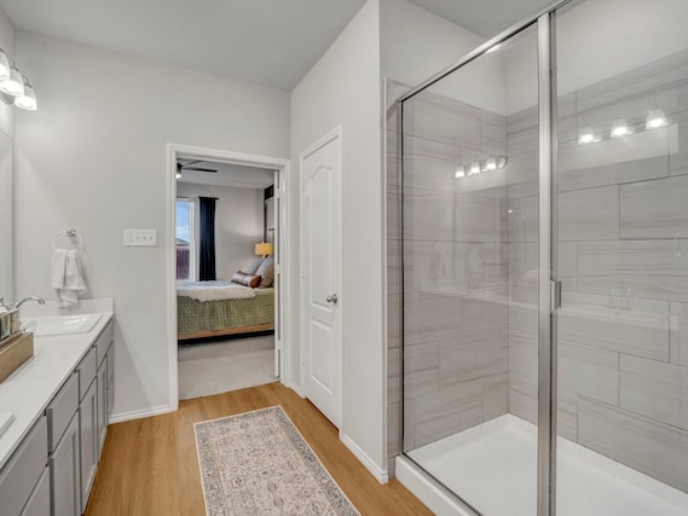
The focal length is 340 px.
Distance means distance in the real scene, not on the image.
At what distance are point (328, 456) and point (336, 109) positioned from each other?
2.21 metres

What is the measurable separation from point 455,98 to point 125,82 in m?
2.27

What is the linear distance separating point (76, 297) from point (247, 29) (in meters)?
2.09

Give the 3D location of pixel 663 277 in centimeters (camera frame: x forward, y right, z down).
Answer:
(151, 135, 8)

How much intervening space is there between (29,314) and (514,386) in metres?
3.05

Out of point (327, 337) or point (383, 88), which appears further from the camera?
point (327, 337)

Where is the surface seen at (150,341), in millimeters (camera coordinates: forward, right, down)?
(2468, -1448, 624)

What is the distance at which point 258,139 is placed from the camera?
287cm

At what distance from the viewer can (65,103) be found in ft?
7.19

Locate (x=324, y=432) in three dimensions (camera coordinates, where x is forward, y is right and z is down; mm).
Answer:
(2320, -137, 1192)

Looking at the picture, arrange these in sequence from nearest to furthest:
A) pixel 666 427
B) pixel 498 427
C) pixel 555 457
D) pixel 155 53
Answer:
pixel 555 457
pixel 666 427
pixel 498 427
pixel 155 53

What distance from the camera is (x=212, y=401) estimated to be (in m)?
2.72

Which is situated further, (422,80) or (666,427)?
(422,80)

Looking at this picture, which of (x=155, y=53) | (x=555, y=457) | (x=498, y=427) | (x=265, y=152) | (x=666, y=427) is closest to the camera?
(x=555, y=457)

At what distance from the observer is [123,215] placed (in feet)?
7.77

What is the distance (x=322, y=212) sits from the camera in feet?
8.31

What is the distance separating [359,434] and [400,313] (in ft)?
2.57

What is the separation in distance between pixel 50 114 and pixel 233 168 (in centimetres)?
357

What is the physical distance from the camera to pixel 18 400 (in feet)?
3.19

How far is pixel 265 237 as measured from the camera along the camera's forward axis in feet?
23.8

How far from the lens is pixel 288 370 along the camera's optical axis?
10.0 ft

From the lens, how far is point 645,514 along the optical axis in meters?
1.55
